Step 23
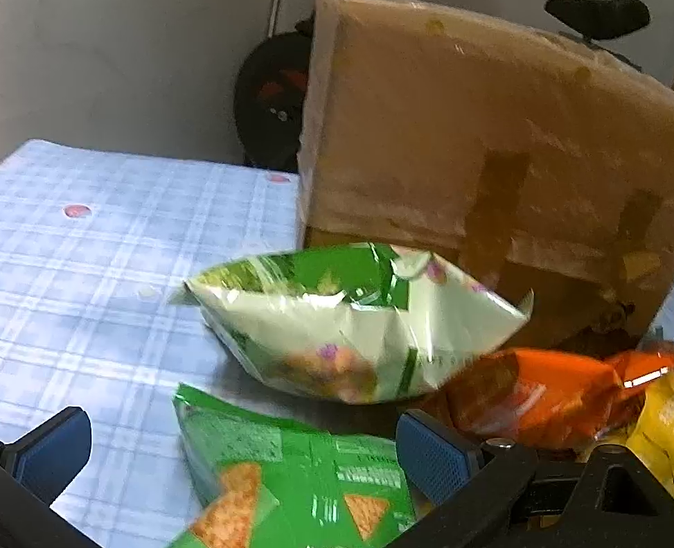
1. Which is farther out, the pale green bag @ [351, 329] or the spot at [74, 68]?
the spot at [74, 68]
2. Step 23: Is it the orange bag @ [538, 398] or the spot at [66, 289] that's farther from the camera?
the spot at [66, 289]
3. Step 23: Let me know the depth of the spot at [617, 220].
~27.1 centimetres
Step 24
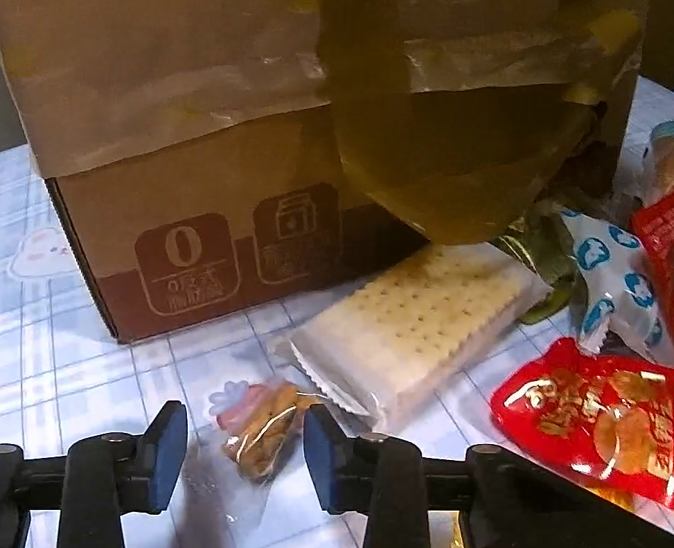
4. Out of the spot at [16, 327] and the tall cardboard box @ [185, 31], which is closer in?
the tall cardboard box @ [185, 31]
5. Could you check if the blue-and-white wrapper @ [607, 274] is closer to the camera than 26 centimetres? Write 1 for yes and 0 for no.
1
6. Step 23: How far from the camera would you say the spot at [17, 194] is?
~44.8 centimetres
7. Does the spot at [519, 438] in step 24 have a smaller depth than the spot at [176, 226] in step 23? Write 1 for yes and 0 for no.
1
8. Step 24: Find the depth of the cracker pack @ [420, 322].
~18.4 centimetres
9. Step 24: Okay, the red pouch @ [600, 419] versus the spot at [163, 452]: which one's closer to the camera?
the spot at [163, 452]
